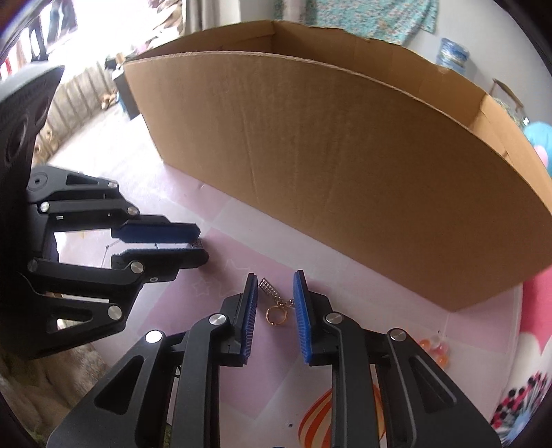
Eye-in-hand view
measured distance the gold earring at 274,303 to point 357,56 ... 28 cm.
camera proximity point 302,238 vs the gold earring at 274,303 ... The gold earring at 274,303.
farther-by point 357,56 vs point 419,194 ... 11 cm.
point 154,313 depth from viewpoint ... 12 cm.
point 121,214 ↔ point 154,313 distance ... 7 cm.
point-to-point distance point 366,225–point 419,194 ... 4 cm.
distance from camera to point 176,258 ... 11 cm.
